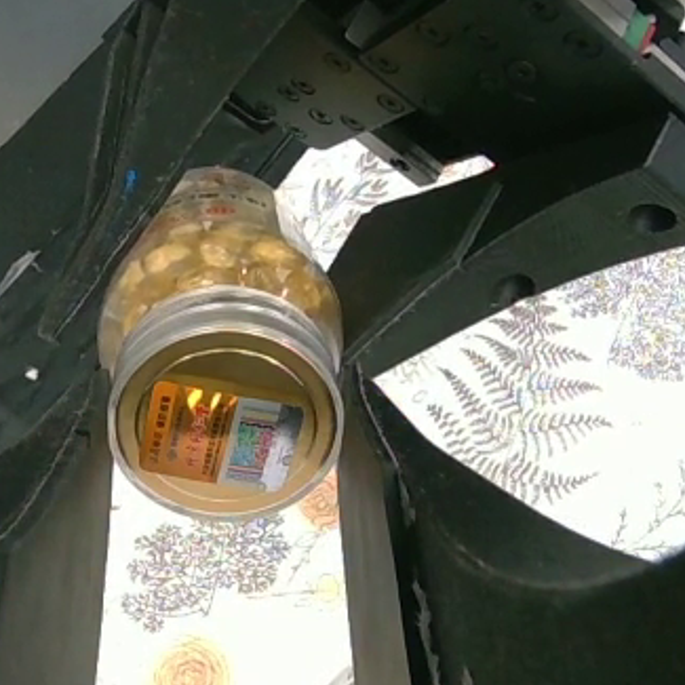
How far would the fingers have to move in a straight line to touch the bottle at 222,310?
The bottle at 222,310 is located 1.9 cm from the end effector's fingertips.
